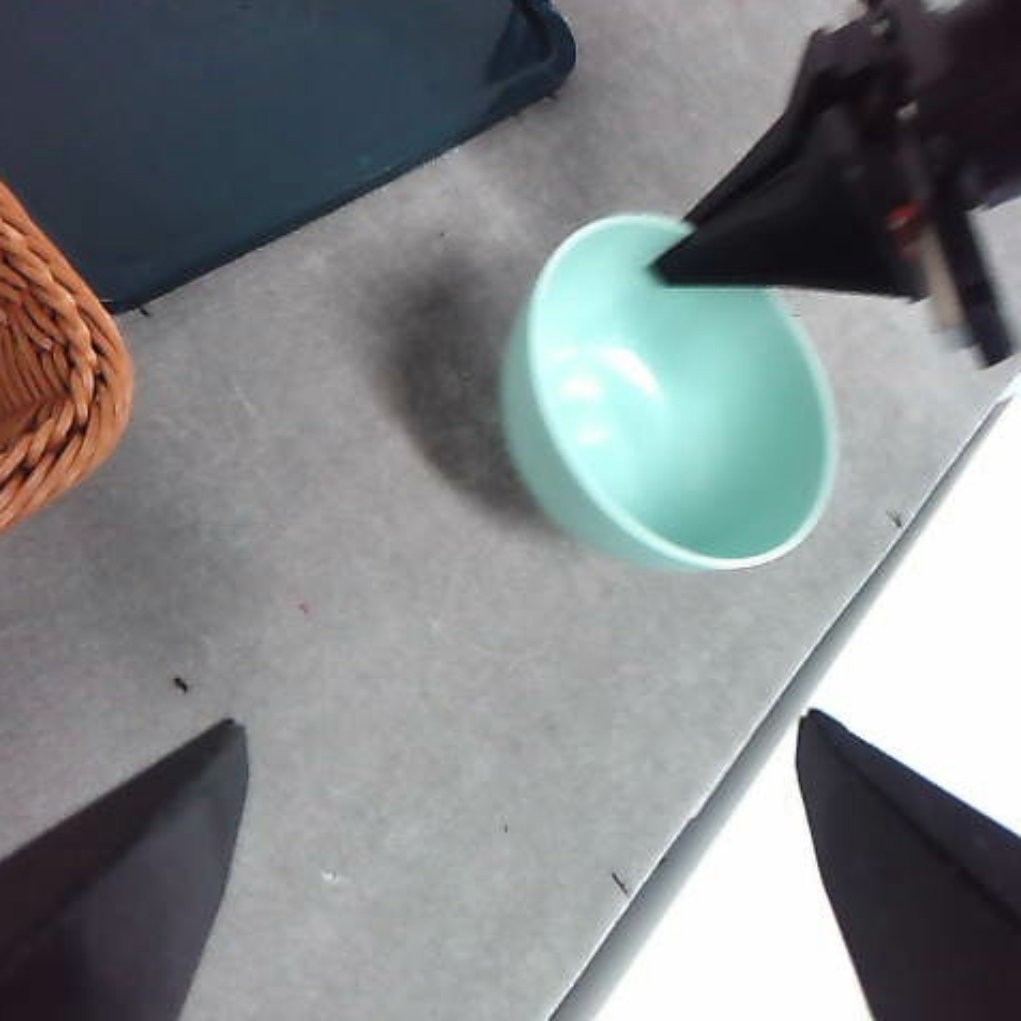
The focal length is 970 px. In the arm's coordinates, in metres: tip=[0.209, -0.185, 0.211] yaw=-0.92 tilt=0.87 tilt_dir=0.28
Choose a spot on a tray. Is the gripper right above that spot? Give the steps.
Tray: pixel (212, 103)
Where the gripper would land: (272, 867)
Gap right in the picture ≈ -0.051 m
Gap up in the picture ≈ 0.256 m
Picture right, in the arm's axes = (cos(yaw), sin(yaw)) = (cos(-0.92), sin(-0.92)) = (0.606, -0.796)
Picture up, in the arm's axes = (-sin(yaw), cos(yaw)) = (0.796, 0.606)
Move = gap right × picture right + gap up × picture up = -0.051 × (0.606, -0.796) + 0.256 × (0.796, 0.606) = (0.173, 0.196) m
New position = tip + move = (0.209, -0.185) + (0.173, 0.196) = (0.382, 0.011) m
Distance to move = √(0.173² + 0.196²) = 0.261 m
Lined up (within 0.02 m)? 0.261 ≥ 0.02, so no
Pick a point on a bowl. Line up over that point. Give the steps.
Bowl: pixel (671, 392)
Where the gripper would land: (272, 867)
Gap right in the picture ≈ 0.127 m
Gap up in the picture ≈ 0.170 m
Picture right, in the arm's axes = (cos(yaw), sin(yaw)) = (cos(-0.92), sin(-0.92)) = (0.606, -0.796)
Picture up, in the arm's axes = (-sin(yaw), cos(yaw)) = (0.796, 0.606)
Move = gap right × picture right + gap up × picture up = 0.127 × (0.606, -0.796) + 0.170 × (0.796, 0.606) = (0.212, 0.002) m
New position = tip + move = (0.209, -0.185) + (0.212, 0.002) = (0.421, -0.183) m
Distance to move = √(0.212² + 0.002²) = 0.212 m
Lined up before moving (within 0.02 m)? 0.212 ≥ 0.02, so no
